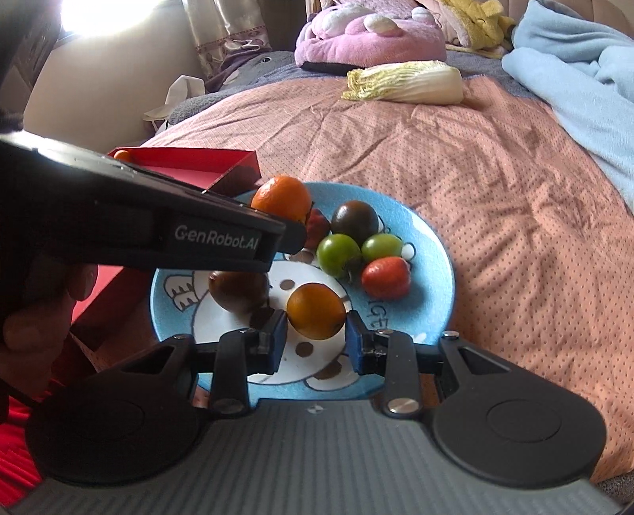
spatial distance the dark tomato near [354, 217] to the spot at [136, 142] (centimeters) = 130.4
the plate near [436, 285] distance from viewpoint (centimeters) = 18.0
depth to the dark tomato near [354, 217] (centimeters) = 22.2
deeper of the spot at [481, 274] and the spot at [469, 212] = spot at [469, 212]
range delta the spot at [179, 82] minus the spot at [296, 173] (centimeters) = 73.3
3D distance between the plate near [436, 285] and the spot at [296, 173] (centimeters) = 20.6
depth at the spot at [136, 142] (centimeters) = 110.2
